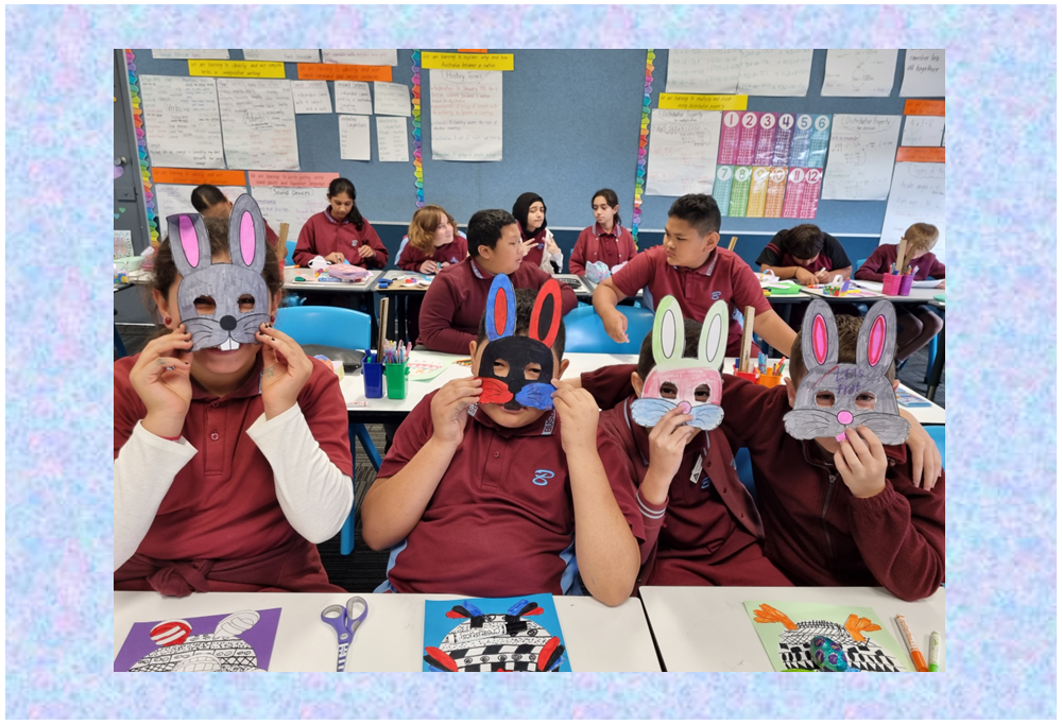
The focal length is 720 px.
| physical length of the gray rabbit mask @ <221, 277> (millimeters) | 233 |
| closest to lens, the student wearing rabbit mask @ <223, 428> or the pair of scissors | pair of scissors |
| line length the gray rabbit mask @ <221, 277> to the gray rabbit mask with pink nose @ <848, 379> (millimeters) | 989 |
| physical length of the gray rabbit mask with pink nose @ <848, 379> (millimeters) | 216 |
| the gray rabbit mask with pink nose @ <848, 379> depth estimate (millimeters) | 1119 |
| width of the student wearing rabbit mask @ <223, 428> (millimeters) | 371 |
| required jaw opening for the pair of scissors (millimeters) | 56 |
